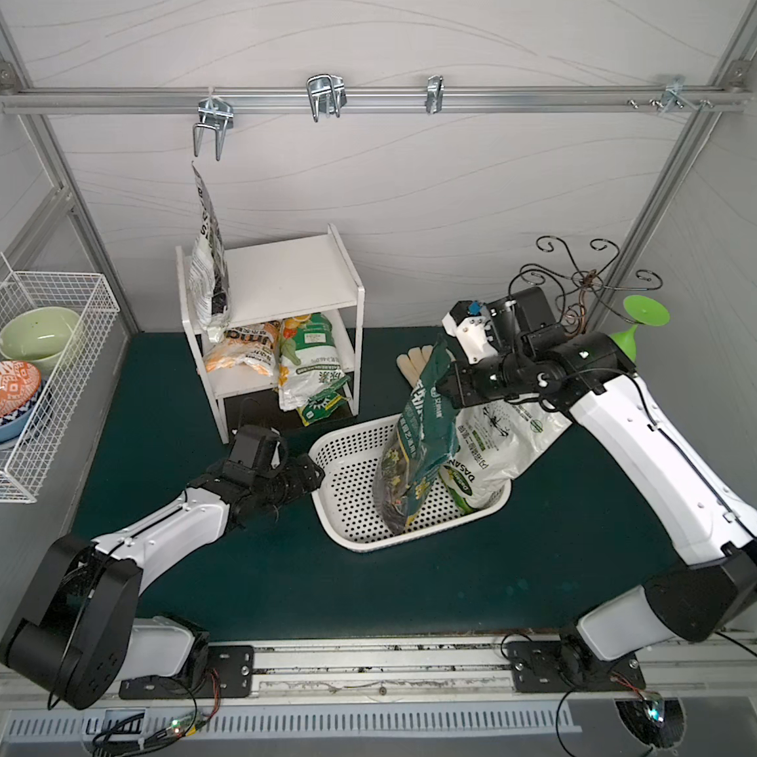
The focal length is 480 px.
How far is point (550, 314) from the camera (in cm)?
56.2
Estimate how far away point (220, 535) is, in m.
0.625
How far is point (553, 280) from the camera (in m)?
0.582
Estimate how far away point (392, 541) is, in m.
0.804
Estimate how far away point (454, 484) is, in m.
0.893
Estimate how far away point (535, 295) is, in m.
0.560
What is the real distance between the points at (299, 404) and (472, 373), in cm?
33.2
